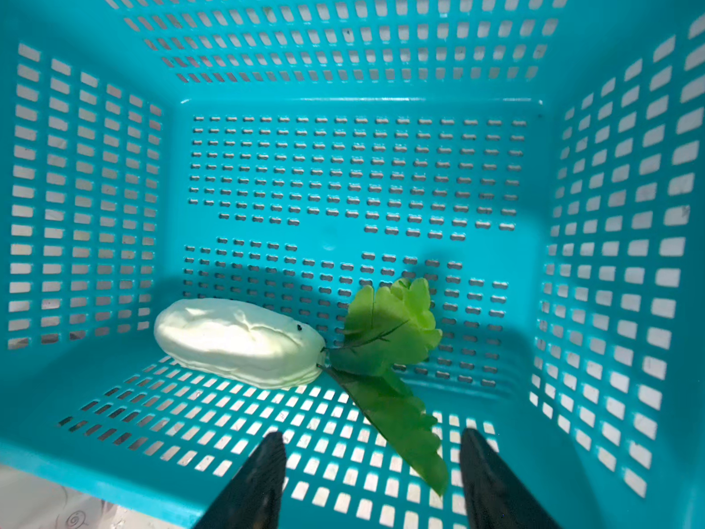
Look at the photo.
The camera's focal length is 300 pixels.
Question: Left or right: which lateral move takes the gripper away from the teal perforated basket @ [71, 179]?
Answer: right

Question: Which is it in the photo: is the teal perforated basket @ [71, 179] to the left or to the right of the white radish @ [238, 340]?
Answer: left

Question: To get the white radish @ [238, 340] onto the teal perforated basket @ [71, 179], is the required image direction down or up?
Answer: up

